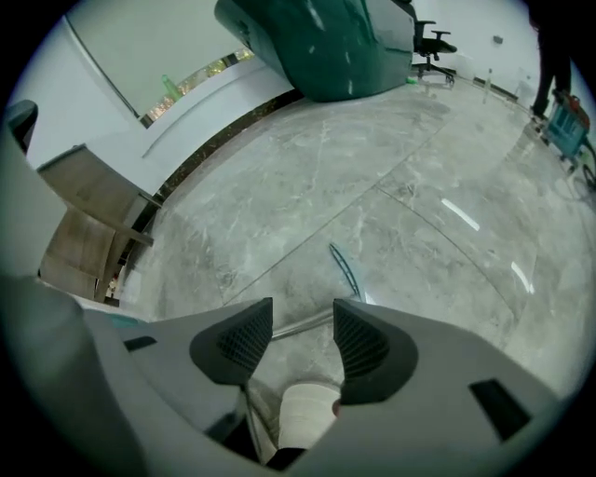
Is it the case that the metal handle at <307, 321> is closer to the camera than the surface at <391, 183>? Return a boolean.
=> true
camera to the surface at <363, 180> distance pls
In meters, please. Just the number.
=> 0.297
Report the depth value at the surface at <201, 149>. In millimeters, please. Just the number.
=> 793
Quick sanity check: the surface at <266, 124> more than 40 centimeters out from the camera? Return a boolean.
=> true
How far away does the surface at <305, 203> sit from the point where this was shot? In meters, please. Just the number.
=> 0.319
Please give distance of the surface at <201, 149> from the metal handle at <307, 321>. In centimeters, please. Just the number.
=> 118.3
